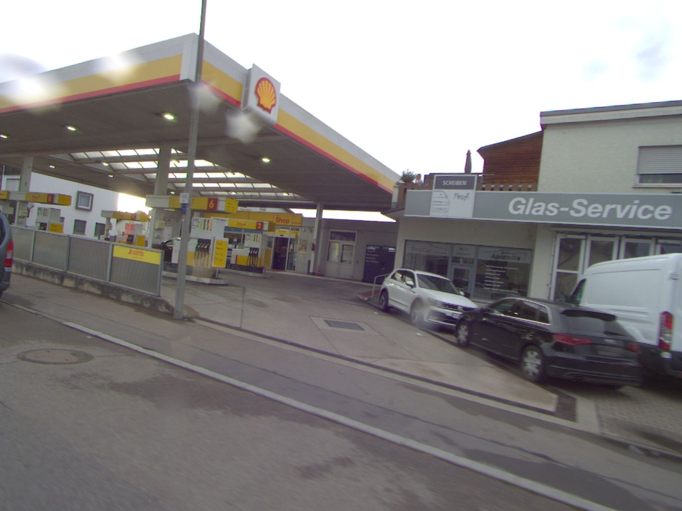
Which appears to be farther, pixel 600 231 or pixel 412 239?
pixel 412 239

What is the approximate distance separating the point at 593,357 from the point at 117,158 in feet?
73.5

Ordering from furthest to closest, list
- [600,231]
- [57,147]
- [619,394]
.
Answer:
[57,147], [600,231], [619,394]

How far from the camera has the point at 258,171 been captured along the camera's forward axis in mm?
19591

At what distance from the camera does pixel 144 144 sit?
16633 millimetres

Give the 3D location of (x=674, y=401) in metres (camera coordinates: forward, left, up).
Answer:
(7.44, -5.79, -2.45)

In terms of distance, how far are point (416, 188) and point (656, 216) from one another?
7.71 m

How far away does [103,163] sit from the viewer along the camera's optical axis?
22.0m

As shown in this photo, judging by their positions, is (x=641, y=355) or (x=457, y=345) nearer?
(x=641, y=355)

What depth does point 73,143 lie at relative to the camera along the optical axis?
1797 centimetres

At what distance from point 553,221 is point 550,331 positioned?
7.26 m

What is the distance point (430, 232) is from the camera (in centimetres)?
1730

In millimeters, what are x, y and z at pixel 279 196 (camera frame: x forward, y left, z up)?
(27733, 4058, 3768)

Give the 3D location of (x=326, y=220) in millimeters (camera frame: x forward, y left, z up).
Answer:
(26858, 960, 2156)

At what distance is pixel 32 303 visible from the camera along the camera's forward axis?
27.6 feet

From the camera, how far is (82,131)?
15866mm

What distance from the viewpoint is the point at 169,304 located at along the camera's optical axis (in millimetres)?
8950

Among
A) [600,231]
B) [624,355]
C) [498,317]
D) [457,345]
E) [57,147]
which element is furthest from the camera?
[57,147]

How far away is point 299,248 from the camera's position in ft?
90.8

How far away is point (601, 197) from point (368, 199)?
1228 cm

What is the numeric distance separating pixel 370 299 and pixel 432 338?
307 inches

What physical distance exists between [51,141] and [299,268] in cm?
1478

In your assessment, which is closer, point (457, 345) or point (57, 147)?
point (457, 345)
